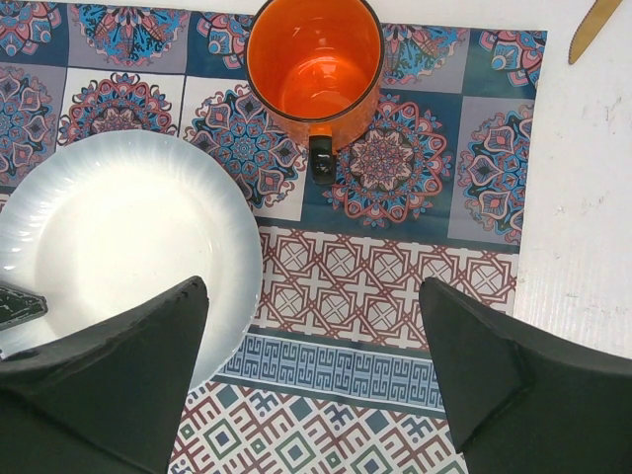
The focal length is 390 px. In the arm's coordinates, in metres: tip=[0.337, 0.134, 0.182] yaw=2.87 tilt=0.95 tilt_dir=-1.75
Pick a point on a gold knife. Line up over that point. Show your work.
Gold knife: at (583, 35)
Spot straight below the gripper: (339, 274)
Gap right in the picture ≈ 0.190 m
Gap up in the picture ≈ 0.188 m
Picture right, in the arm's axes = (cos(yaw), sin(yaw)) = (cos(2.87), sin(2.87)) = (-0.963, 0.268)
Picture up, in the arm's axes = (-sin(yaw), cos(yaw)) = (-0.268, -0.963)
Move = gap right × picture right + gap up × picture up = 0.190 × (-0.963, 0.268) + 0.188 × (-0.268, -0.963) = (-0.233, -0.130) m
Target = tip + move = (0.337, 0.134) + (-0.233, -0.130) = (0.104, 0.004) m
Length of the move = √((-0.233)² + (-0.130)²) = 0.267 m
Lined up before the move (within 0.02 m)? 0.267 ≥ 0.02, so no
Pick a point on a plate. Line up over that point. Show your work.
Plate: at (130, 212)
Spot straight below the gripper: (339, 274)
Gap right in the picture ≈ -0.175 m
Gap up in the picture ≈ 0.051 m
Picture right, in the arm's axes = (cos(yaw), sin(yaw)) = (cos(2.87), sin(2.87)) = (-0.963, 0.268)
Picture up, in the arm's axes = (-sin(yaw), cos(yaw)) = (-0.268, -0.963)
Move = gap right × picture right + gap up × picture up = -0.175 × (-0.963, 0.268) + 0.051 × (-0.268, -0.963) = (0.155, -0.096) m
Target = tip + move = (0.337, 0.134) + (0.155, -0.096) = (0.492, 0.038) m
Length of the move = √(0.155² + (-0.096)²) = 0.182 m
Lined up before the move (within 0.02 m)? 0.182 ≥ 0.02, so no
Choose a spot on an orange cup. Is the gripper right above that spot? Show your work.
Orange cup: at (314, 53)
Spot straight below the gripper: (339, 274)
Gap right in the picture ≈ -0.018 m
Gap up in the picture ≈ 0.173 m
Picture right, in the arm's axes = (cos(yaw), sin(yaw)) = (cos(2.87), sin(2.87)) = (-0.963, 0.268)
Picture up, in the arm's axes = (-sin(yaw), cos(yaw)) = (-0.268, -0.963)
Move = gap right × picture right + gap up × picture up = -0.018 × (-0.963, 0.268) + 0.173 × (-0.268, -0.963) = (-0.029, -0.171) m
Target = tip + move = (0.337, 0.134) + (-0.029, -0.171) = (0.308, -0.037) m
Length of the move = √((-0.029)² + (-0.171)²) = 0.173 m
Lined up (within 0.02 m)? 0.173 ≥ 0.02, so no
